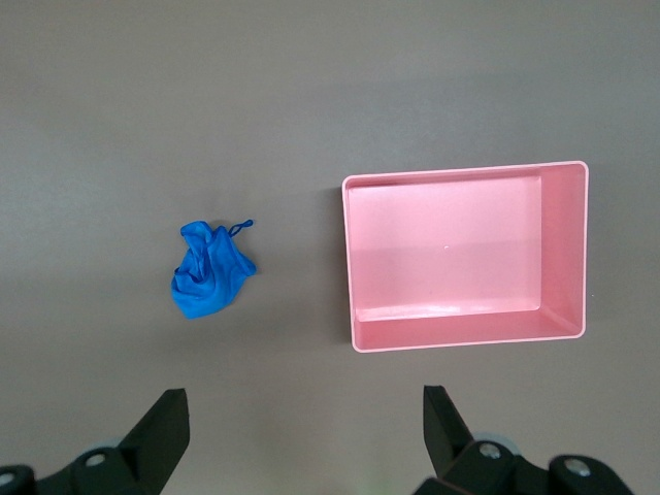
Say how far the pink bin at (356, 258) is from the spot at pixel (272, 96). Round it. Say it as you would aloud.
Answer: Twenty-seven centimetres.
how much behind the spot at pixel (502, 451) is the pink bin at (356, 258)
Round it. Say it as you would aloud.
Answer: Fifty-two centimetres.
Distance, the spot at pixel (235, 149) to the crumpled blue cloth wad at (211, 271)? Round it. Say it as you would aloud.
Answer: Nineteen centimetres.
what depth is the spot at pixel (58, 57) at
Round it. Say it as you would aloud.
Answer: Fifty-nine centimetres.
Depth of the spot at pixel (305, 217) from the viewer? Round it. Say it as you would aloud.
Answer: Sixty-one centimetres.
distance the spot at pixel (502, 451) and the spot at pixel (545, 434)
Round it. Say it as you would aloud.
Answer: Sixty-nine centimetres.
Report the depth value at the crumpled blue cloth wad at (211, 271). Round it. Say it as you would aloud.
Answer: Sixty centimetres.
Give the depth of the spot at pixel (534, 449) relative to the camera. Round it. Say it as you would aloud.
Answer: Sixty-six centimetres.
